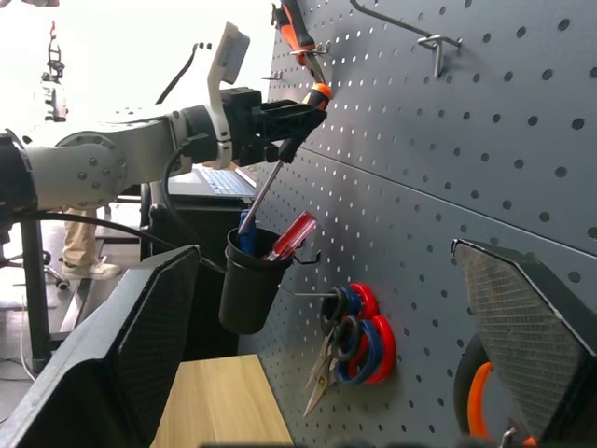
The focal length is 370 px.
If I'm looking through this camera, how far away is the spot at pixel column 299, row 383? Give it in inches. Estimated at 19.2 inches.
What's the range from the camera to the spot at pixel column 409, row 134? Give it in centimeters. That's 29.3 centimeters.
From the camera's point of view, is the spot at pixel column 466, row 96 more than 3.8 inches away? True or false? true
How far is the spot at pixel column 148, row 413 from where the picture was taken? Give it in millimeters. I'd say 70 millimeters.
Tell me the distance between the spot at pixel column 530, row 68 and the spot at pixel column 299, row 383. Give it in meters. My estimate is 0.432 meters.
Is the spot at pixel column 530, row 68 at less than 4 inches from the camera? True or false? false
